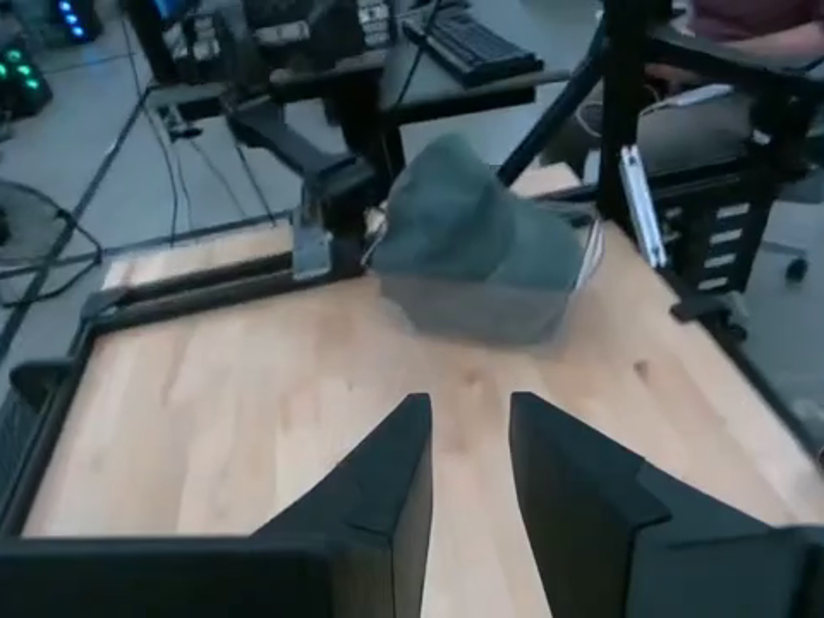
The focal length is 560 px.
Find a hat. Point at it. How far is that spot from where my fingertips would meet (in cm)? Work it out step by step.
Where the fingertips would meet: pixel (462, 412), depth ~ 11.0 cm
Hat: pixel (478, 254), depth ~ 55.7 cm
Forward = object depth - fingertip depth = 55.7 - 11.0 = 44.7 cm
Right of the fingertips ~ 5.7 cm
Down from the fingertips ~ -7.9 cm
Straight-line distance = sqrt(forward**2 + right**2 + down**2) = sqrt(44.7**2 + 5.7**2 + (-7.9)**2) = 45.7 cm
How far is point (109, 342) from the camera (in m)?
0.739
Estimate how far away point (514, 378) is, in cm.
58.9
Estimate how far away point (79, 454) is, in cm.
60.0
